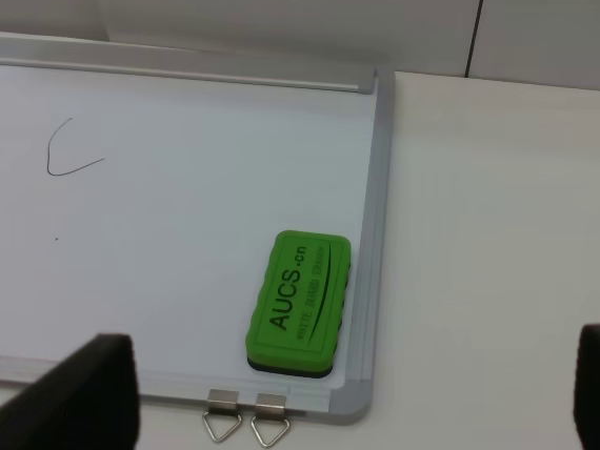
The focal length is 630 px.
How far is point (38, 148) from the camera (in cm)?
58.3
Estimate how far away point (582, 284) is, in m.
0.476
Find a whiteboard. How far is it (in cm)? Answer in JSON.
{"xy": [190, 219], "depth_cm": 51.9}
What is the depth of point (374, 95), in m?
0.648
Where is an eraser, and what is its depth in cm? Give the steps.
Position in the image: (300, 303)
Edge pixels: (259, 295), (342, 311)
Size in the image = sqrt((342 - 259)^2 + (311 - 295)^2) = 85 px
True size ≈ 5.8 cm
Depth = focal length * true size / size in the image = 630 * 5.8 / 85 = 43.0 cm
